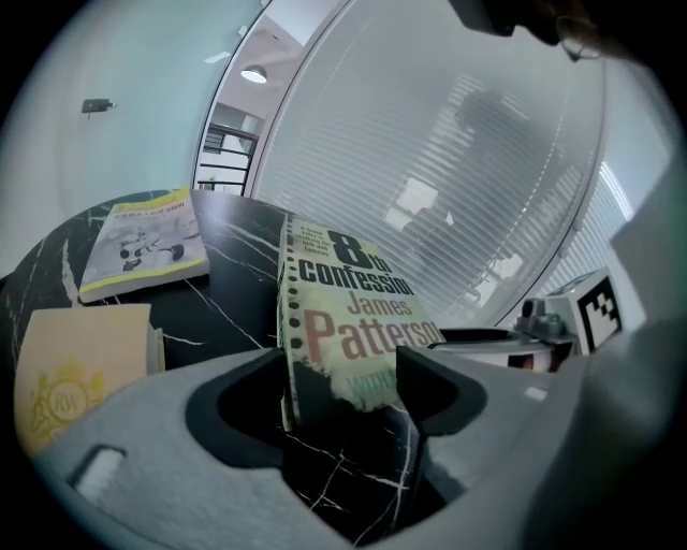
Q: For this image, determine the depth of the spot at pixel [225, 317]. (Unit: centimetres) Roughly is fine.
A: Roughly 17 cm
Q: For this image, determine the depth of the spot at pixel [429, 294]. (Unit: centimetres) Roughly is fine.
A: Roughly 48 cm
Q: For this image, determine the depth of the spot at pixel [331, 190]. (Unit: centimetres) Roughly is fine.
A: Roughly 52 cm
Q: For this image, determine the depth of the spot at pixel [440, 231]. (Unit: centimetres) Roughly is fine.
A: Roughly 42 cm
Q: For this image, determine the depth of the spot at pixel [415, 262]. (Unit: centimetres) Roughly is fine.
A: Roughly 47 cm
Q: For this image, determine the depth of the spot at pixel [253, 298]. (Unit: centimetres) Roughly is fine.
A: Roughly 21 cm
